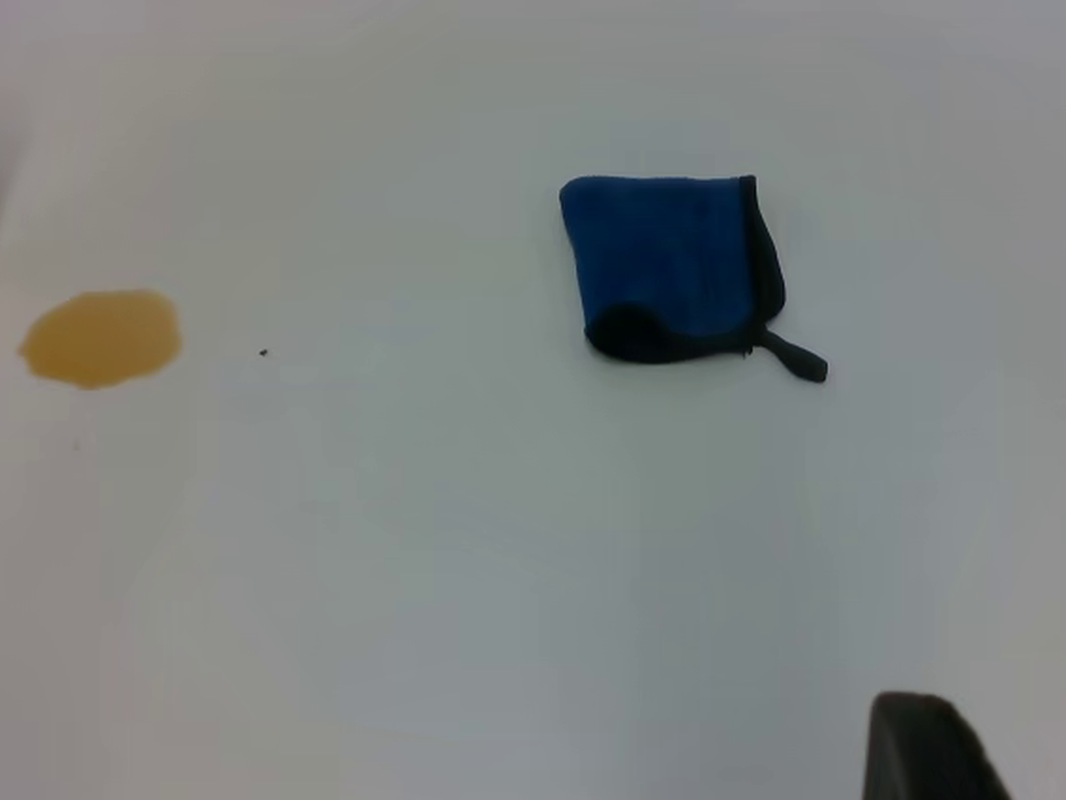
<question>In Hebrew reading order, which of the rag located at (665, 263) or the stain located at (104, 338) would be read first?</question>
<answer>The rag.</answer>
<question>If the camera were level and pointing due south, would the stain located at (104, 338) be toward the west or east?</question>
<answer>East.</answer>
